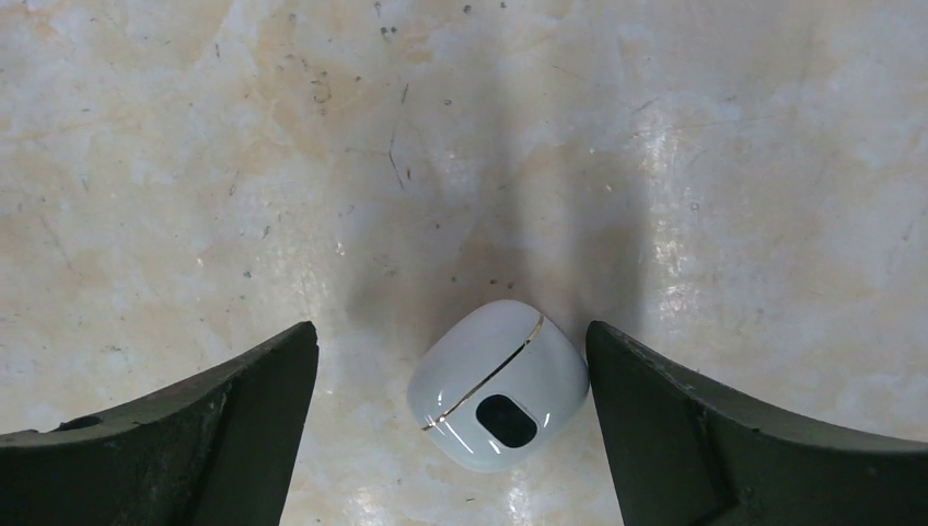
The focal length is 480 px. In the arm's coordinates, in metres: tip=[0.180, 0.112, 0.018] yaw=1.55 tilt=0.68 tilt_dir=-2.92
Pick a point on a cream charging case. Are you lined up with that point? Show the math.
Cream charging case: pixel (500, 382)
Spot straight below the gripper: (451, 331)
Offset right in the picture ≈ 0.017 m
Offset up in the picture ≈ -0.008 m
Picture right, in the arm's axes = (cos(yaw), sin(yaw)) = (cos(1.55), sin(1.55)) = (0.021, 1.000)
Picture up, in the arm's axes = (-sin(yaw), cos(yaw)) = (-1.000, 0.021)
Move = offset right × picture right + offset up × picture up = 0.017 × (0.021, 1.000) + (-0.008) × (-1.000, 0.021) = (0.008, 0.017) m
Goal = tip + move = (0.180, 0.112) + (0.008, 0.017) = (0.188, 0.129) m
Distance to move = √(0.008² + 0.017²) = 0.019 m
Lined up (within 0.02 m)? 0.019 < 0.02, so yes
